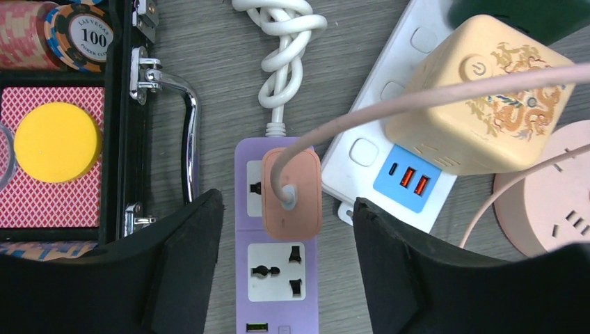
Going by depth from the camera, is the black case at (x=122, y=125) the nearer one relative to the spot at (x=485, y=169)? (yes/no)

No.

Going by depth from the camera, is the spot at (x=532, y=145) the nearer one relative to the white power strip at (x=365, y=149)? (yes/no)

Yes.

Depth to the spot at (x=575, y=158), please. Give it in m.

0.189 metres.

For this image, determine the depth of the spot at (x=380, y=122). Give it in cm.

18.6 centimetres.

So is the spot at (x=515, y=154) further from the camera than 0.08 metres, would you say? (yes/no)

Yes.

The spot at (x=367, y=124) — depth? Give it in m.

0.186 metres.

